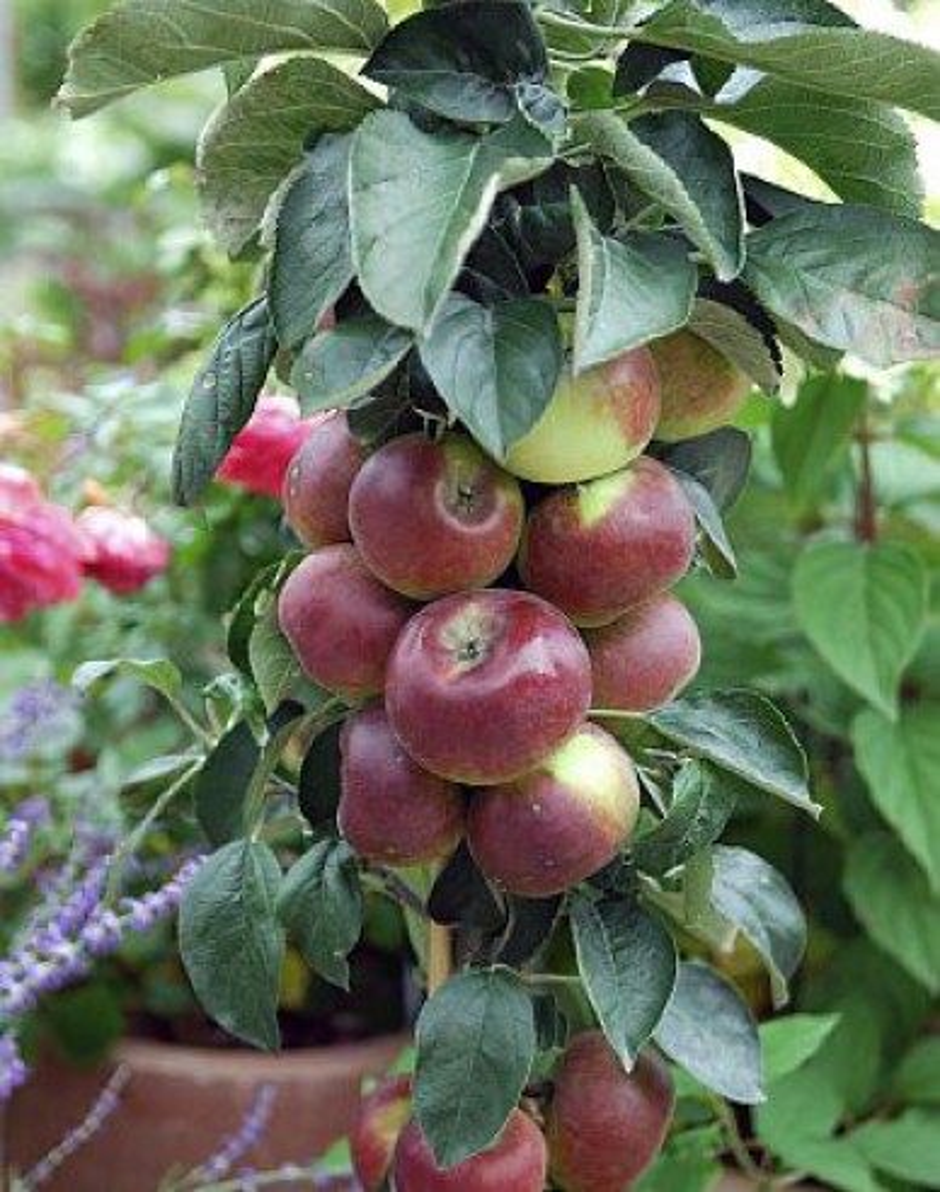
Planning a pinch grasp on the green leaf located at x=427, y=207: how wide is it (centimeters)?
Roughly 5.1 cm.

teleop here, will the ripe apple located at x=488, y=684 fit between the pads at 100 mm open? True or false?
True

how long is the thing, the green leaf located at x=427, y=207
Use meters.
I'd say 0.081 m.

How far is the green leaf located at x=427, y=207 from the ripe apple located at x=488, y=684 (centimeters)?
I get 17.5 cm.

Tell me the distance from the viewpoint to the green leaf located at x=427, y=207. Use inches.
That's 38.0 in.

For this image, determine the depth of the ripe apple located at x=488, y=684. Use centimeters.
It's about 102.0 cm away.

